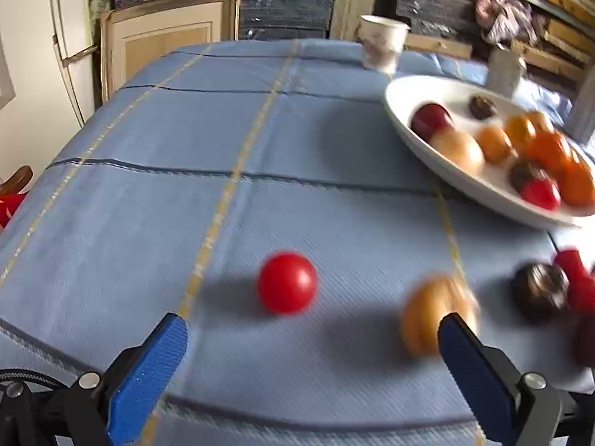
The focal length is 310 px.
Q: When passing the blurred tan fruit located at (431, 319) over to the red tomato located at (287, 283), does the object travel rightward in the photo?
A: no
Q: If the red tomato located at (287, 283) stays put and the blurred tan fruit located at (431, 319) is nudged so they touch, which way is the blurred tan fruit located at (431, 319) nudged, left or right, as the camera sees it?
A: left
